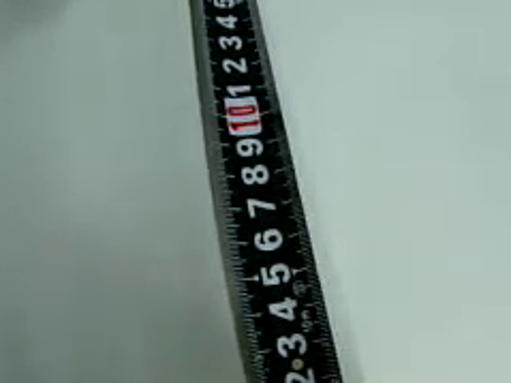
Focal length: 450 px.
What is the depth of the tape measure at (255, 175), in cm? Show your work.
Physical size ≈ 2.3 cm
Opposite edges: (215, 185), (294, 167)
Size in the image = √((294 − 215)² + (185 − 167)²) = 81 px
Distance from the camera = focal length × physical size / size in the image = 450 × 2.3 / 81 = 12.8 cm
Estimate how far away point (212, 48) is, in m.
0.139
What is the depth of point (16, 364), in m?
0.127
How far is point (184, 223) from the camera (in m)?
0.142
